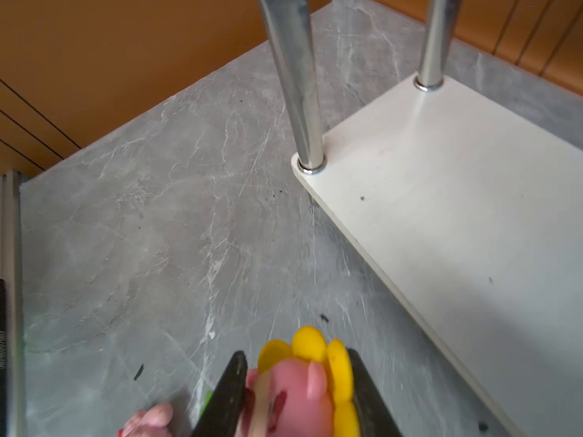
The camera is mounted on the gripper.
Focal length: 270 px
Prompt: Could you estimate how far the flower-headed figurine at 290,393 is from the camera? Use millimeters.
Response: 75 millimeters

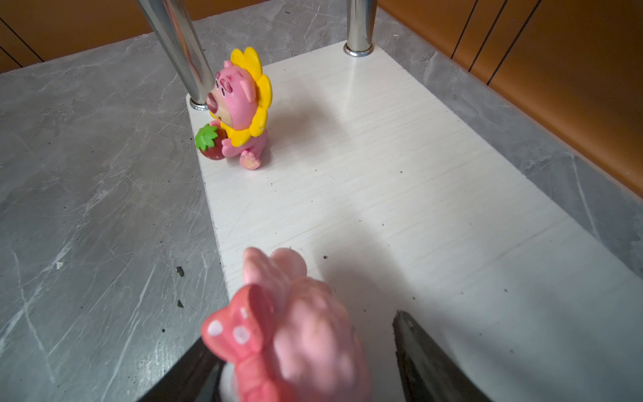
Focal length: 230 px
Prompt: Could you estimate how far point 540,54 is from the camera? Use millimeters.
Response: 262 millimeters

